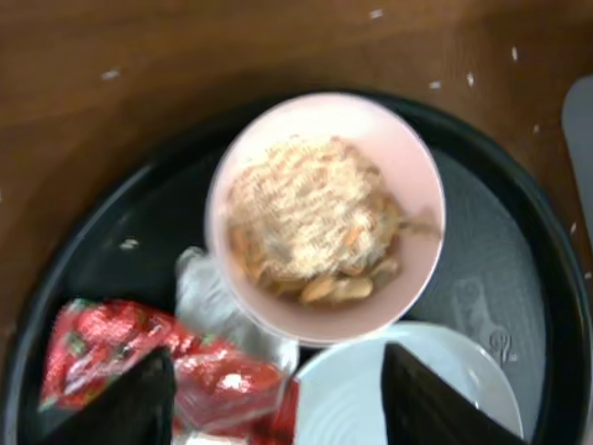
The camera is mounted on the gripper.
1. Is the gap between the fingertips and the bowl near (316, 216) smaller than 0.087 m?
no
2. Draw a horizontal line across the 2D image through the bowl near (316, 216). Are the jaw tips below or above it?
below
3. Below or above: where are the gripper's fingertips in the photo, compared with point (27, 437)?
above
